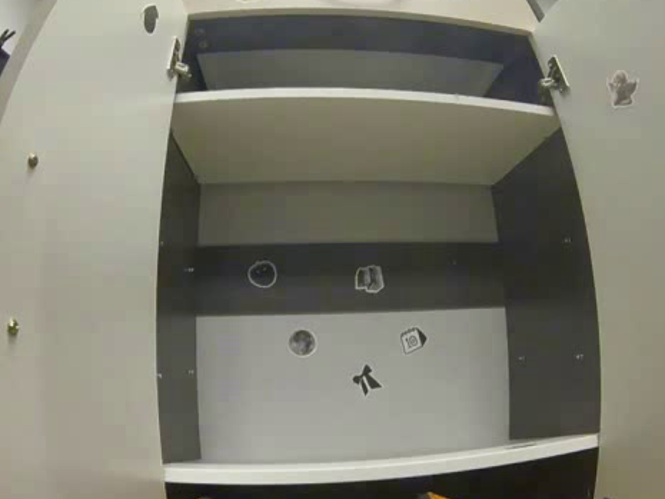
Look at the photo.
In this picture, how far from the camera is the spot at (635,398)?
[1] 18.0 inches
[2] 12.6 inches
[2]
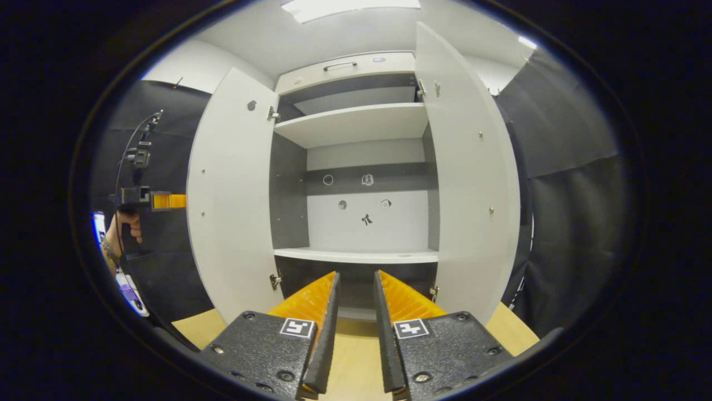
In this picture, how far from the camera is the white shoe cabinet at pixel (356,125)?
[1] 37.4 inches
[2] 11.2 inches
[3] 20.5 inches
[3]
